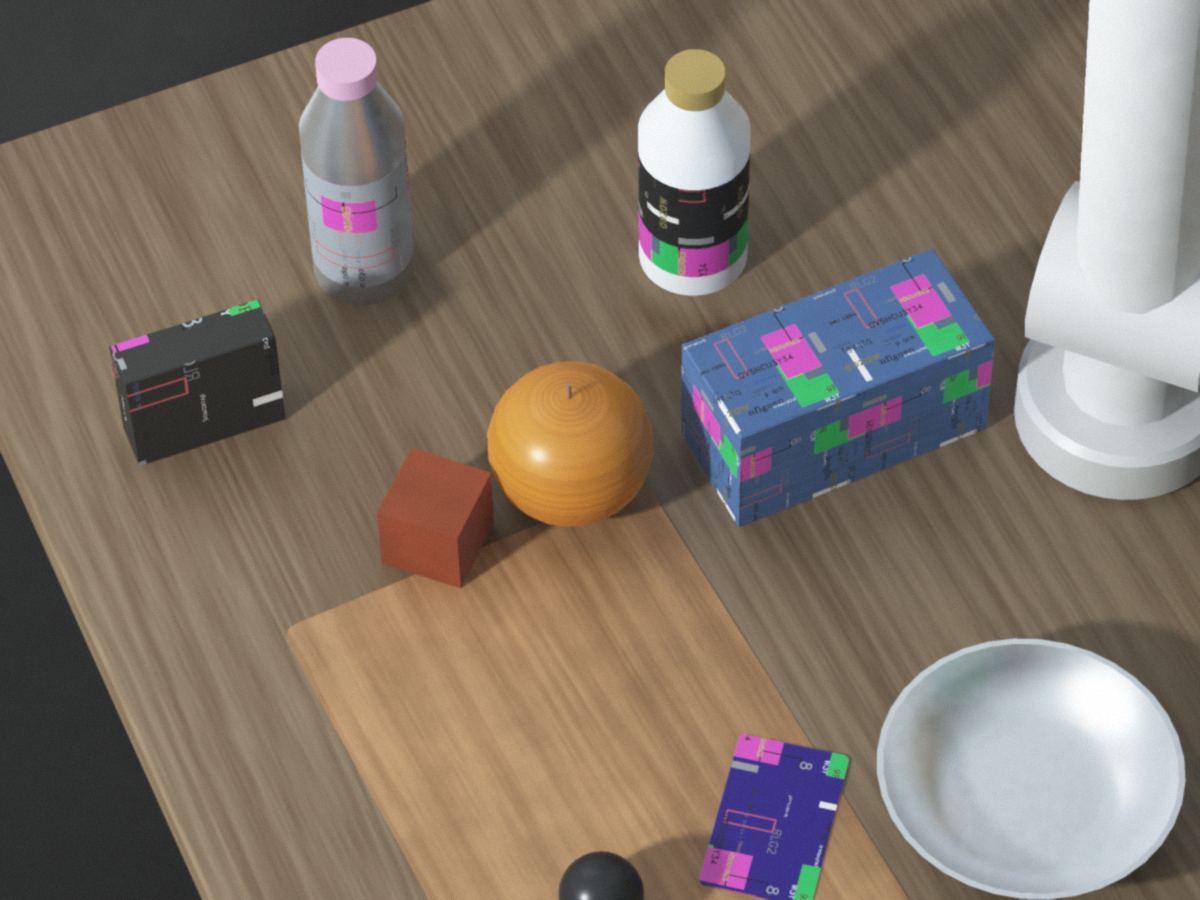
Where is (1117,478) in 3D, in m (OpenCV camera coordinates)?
(0.257, 0.014, 2.048)

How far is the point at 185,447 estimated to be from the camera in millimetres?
2089

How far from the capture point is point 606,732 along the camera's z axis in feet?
6.520

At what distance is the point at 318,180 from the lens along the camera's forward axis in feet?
6.815

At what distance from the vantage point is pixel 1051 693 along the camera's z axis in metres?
1.982

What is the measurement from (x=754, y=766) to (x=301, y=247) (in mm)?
399

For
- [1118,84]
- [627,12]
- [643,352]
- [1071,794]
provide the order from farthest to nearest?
[627,12]
[643,352]
[1071,794]
[1118,84]

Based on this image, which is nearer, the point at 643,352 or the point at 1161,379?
the point at 1161,379

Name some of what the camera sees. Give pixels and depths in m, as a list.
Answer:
- box (198, 382): 2.052 m

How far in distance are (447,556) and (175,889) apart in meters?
0.710

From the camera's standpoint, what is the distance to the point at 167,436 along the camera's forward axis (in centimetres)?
207.6

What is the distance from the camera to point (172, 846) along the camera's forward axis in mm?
2681

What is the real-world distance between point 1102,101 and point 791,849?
38.5cm

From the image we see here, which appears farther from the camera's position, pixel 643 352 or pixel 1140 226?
pixel 643 352

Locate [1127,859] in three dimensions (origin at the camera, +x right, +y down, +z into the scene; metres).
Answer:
(0.245, 0.190, 1.917)

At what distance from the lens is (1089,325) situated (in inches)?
78.20

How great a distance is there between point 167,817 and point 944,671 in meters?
0.379

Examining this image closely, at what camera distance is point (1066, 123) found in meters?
2.217
